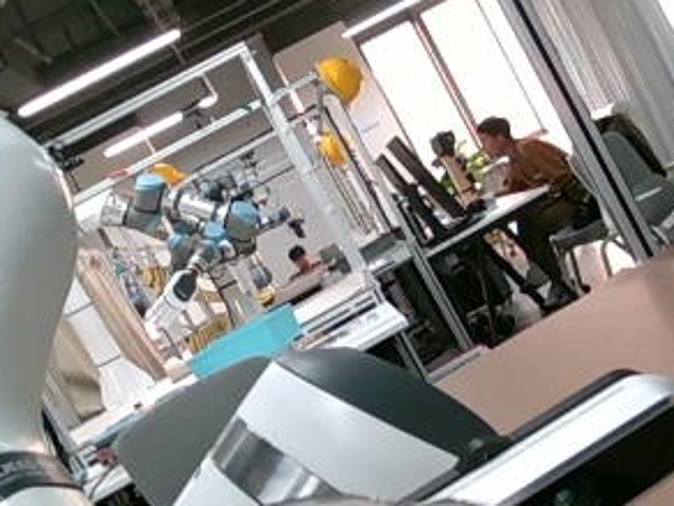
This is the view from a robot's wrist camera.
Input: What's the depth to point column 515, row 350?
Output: About 130 cm from the camera.
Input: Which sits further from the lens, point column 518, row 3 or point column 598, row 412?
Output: I'd go with point column 518, row 3.
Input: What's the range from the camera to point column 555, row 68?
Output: That's 139 cm.
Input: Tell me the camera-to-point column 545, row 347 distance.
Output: Somewhere near 122 cm.
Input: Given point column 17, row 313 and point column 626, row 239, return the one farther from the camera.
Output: It would be point column 626, row 239.
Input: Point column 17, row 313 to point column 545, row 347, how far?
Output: Estimated: 91 cm.
